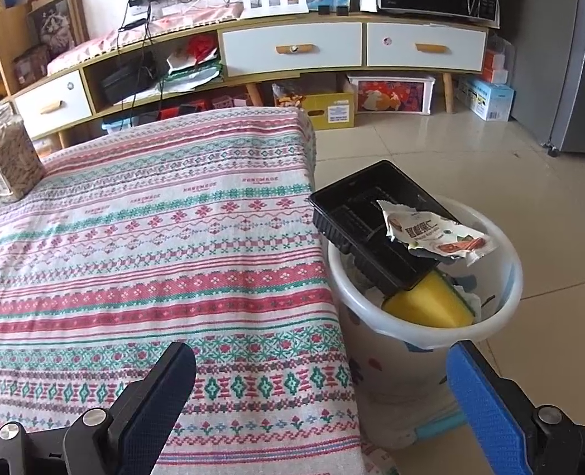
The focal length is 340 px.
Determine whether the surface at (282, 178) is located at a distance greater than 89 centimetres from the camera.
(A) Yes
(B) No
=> (B) No
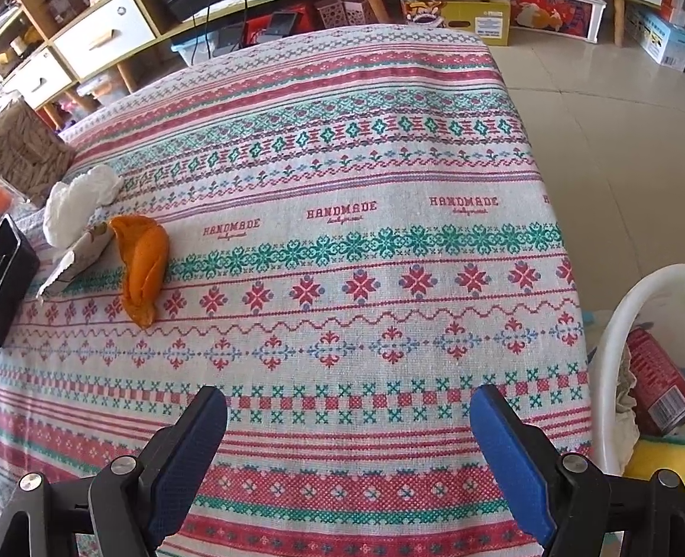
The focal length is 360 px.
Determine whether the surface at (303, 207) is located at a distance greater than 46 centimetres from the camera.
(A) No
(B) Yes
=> (A) No
